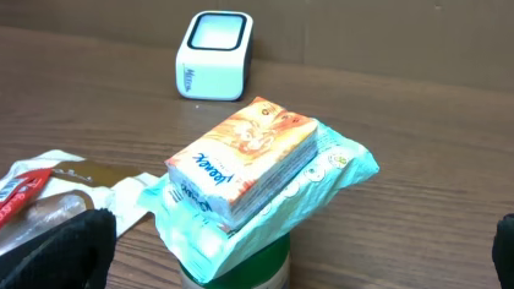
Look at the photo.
> If someone blew on the barcode at (14, 181) from the side facing away from the middle of the photo, which way would it drift in the image, right or left?
Right
> To bring the camera into contact with one of the packet at (209, 247) or the barcode at (14, 181), which needs less travel?
The packet
> Which direction, right or left, do you sweep the packet at (209, 247) to get it farther from the gripper, as the camera sees it?
Left
> Suppose the barcode at (14, 181) were placed in the packet at (209, 247)'s spot. Would it appear larger in the camera image than it does now?
Yes
> Of the barcode at (14, 181) or the packet at (209, 247), which one would someone be wrong to call the one on the right in this photo?
The barcode
